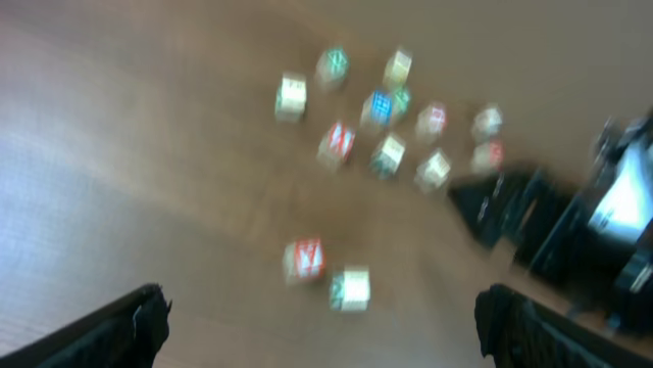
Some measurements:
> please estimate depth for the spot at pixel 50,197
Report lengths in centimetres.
I'd say 28.4 cm.
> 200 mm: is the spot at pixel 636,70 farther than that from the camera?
yes
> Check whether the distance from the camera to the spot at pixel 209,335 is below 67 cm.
yes
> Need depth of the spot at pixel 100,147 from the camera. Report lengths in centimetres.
Its depth is about 31.5 cm.
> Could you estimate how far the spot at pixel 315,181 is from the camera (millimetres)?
It's roughly 403 mm from the lens.
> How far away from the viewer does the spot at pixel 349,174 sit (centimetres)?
Looks like 42.9 cm.
